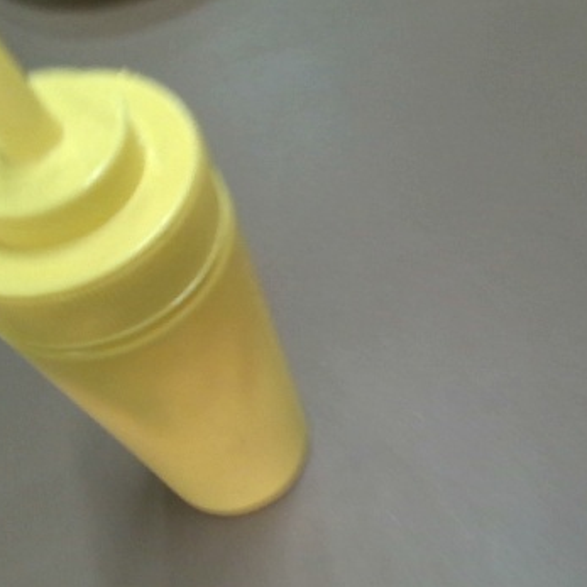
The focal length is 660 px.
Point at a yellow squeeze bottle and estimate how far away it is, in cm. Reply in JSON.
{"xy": [78, 215], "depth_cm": 12.5}
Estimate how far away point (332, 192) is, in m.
0.336
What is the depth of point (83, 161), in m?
0.126
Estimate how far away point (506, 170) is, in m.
0.331
